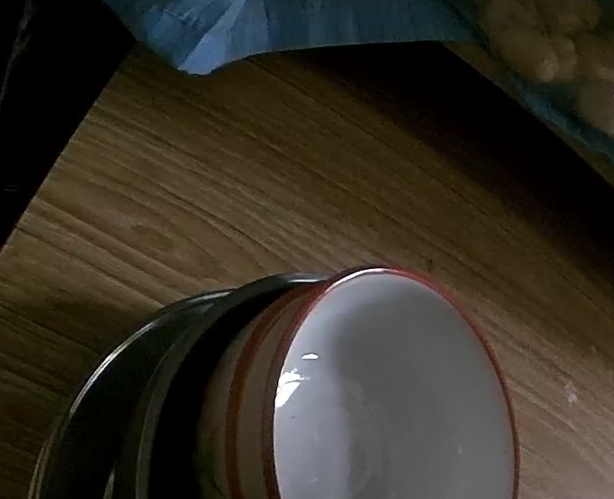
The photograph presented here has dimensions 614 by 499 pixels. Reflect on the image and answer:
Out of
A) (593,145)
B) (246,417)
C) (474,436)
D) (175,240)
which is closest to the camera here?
(246,417)

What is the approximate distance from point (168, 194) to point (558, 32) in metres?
0.199

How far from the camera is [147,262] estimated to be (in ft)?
0.736

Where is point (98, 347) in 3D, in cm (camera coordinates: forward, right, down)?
(19.7, -6.3, 2.9)

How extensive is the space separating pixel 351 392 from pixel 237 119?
0.171 metres

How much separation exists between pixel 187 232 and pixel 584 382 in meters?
0.227

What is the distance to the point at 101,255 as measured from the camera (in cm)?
21.6

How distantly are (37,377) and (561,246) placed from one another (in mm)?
322

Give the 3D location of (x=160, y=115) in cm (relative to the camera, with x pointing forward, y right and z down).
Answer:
(26.7, -5.7, -5.6)

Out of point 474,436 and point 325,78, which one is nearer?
point 474,436

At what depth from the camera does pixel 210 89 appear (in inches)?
11.56

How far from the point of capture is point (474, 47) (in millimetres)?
316

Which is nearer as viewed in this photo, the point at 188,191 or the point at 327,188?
the point at 188,191

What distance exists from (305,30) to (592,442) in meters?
0.241

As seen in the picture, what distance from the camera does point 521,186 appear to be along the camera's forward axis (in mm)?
404

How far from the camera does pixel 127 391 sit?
155 mm

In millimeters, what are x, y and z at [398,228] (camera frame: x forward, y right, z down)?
(310, 43, -10)

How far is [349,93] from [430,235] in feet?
0.287

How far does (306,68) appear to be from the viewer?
0.344m

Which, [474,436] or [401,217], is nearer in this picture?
[474,436]

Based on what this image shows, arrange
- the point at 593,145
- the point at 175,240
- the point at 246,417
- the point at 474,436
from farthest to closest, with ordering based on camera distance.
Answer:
the point at 593,145
the point at 175,240
the point at 474,436
the point at 246,417

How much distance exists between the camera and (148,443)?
119 millimetres

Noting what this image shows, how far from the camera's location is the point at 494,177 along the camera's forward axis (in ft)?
1.281
